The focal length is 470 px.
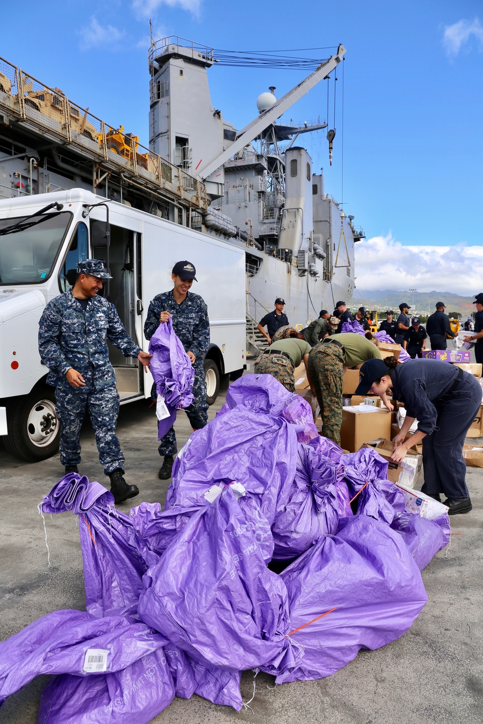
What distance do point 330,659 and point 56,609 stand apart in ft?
4.51

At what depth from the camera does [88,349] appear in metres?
3.70

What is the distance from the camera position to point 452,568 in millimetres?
2785

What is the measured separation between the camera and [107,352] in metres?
3.84

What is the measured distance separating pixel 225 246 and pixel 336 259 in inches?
1103

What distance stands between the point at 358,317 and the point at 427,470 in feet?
31.7

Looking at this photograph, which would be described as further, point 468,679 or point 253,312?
point 253,312

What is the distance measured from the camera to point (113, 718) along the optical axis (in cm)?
156

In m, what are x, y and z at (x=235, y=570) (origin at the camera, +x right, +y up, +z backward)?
(-0.02, -0.78, -1.76)

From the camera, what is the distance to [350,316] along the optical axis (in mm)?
10117

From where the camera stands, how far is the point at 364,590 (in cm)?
197

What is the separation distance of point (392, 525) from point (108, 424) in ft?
7.23

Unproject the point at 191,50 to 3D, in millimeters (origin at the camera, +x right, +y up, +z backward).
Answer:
(-2331, 14516, -22062)

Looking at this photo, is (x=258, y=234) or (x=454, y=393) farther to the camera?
(x=258, y=234)

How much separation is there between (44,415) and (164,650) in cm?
348

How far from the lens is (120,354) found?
626cm

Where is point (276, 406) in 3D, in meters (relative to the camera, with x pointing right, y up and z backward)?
(0.22, -0.28, -2.96)

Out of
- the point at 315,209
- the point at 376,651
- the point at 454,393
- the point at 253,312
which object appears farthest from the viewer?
the point at 315,209

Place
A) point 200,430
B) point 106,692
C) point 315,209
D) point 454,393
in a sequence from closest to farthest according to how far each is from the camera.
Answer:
point 106,692 < point 200,430 < point 454,393 < point 315,209

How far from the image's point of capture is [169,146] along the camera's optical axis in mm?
21938

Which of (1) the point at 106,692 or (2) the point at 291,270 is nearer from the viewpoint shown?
(1) the point at 106,692

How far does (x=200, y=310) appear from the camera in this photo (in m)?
4.51

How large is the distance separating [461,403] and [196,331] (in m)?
2.39
